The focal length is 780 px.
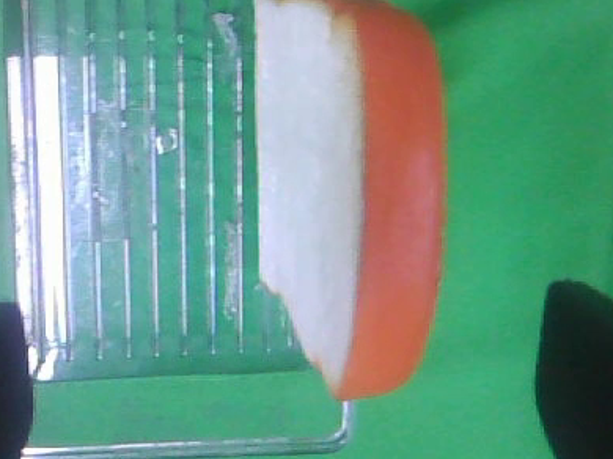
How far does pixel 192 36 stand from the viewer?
0.960 ft

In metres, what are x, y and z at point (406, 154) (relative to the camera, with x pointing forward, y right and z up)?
(0.167, 0.021, 0.016)

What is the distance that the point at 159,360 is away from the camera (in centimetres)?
32.1

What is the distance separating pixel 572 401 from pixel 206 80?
21.4cm

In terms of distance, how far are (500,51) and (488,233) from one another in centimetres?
7.3

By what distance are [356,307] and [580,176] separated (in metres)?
0.175

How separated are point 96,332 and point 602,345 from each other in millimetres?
245

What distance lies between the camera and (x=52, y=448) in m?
0.326

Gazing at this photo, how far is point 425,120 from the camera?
0.168 m

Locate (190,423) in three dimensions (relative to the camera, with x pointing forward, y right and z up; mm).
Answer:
(330, -47, -78)

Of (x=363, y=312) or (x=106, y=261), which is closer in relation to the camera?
(x=363, y=312)

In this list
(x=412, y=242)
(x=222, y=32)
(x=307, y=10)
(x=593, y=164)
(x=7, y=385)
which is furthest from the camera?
(x=593, y=164)

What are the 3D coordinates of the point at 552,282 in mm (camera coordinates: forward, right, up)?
(329, 99, -21)

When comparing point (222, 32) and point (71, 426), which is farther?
point (71, 426)

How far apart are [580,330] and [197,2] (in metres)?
0.221

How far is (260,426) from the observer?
0.333 m

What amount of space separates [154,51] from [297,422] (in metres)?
0.161

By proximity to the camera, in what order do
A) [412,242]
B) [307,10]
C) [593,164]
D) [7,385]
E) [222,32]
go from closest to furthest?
[7,385]
[412,242]
[307,10]
[222,32]
[593,164]

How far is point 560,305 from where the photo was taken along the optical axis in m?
0.114

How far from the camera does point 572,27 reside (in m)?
0.306

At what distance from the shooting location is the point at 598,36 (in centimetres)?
30.8

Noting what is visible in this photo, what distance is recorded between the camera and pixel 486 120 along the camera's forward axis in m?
0.311

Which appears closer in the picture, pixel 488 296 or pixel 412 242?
pixel 412 242
